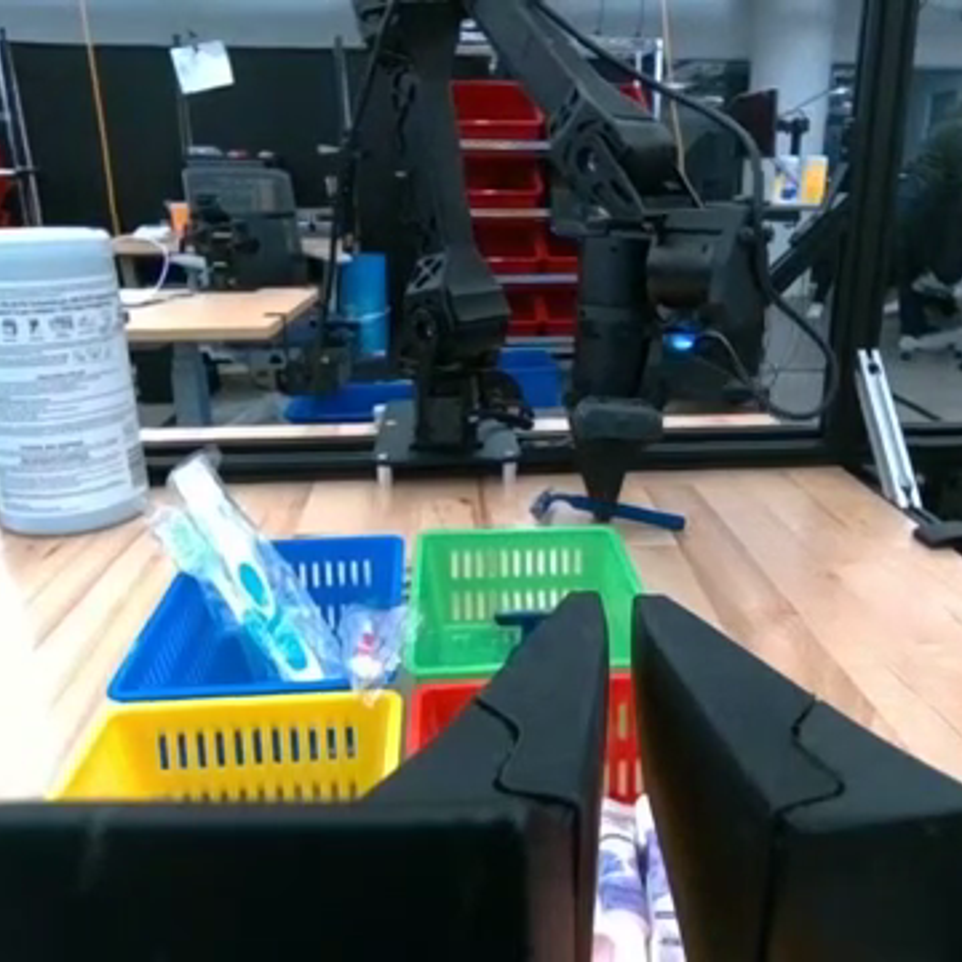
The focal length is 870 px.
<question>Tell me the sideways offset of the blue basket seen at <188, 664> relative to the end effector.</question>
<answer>left 17.0 cm</answer>
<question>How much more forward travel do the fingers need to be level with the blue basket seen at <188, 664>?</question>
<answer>24.1 cm</answer>
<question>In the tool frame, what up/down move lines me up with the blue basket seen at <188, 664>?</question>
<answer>down 15.0 cm</answer>
